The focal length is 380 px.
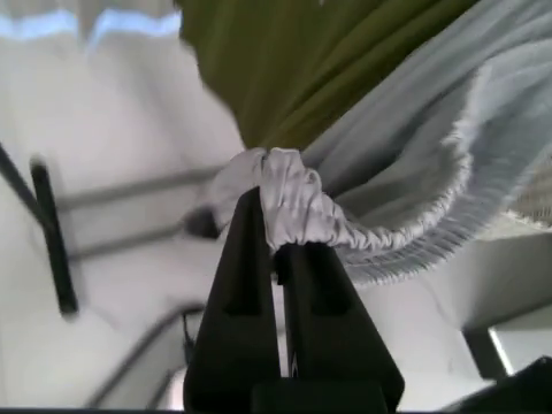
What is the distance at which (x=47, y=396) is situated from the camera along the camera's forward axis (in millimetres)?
747

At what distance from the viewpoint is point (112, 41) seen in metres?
1.130

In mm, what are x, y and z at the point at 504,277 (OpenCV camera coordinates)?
(772, 242, 1347)

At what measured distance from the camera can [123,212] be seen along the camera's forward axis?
0.949 m

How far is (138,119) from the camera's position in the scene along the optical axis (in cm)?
106.5

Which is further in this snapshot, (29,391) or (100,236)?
(100,236)

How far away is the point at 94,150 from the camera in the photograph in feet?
3.224

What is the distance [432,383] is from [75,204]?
109.9 centimetres

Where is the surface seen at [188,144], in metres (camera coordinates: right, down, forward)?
(-0.264, -0.187, 1.094)

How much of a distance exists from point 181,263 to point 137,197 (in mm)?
217

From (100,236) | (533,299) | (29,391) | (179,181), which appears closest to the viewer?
(29,391)

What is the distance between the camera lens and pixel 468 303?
49.24 inches

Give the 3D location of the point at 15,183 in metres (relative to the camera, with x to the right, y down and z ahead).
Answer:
(-0.427, -0.039, 0.565)

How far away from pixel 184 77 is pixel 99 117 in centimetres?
30.9

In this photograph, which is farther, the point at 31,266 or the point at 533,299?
the point at 533,299

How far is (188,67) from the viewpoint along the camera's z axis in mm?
1195

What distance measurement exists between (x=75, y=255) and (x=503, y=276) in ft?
4.450

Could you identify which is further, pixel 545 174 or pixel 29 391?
pixel 545 174

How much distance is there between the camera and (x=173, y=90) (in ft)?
3.759

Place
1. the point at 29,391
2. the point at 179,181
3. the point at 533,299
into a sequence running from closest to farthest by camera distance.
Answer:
the point at 29,391 → the point at 179,181 → the point at 533,299

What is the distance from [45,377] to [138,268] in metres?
0.310

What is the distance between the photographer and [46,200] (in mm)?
865

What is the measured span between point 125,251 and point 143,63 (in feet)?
2.010
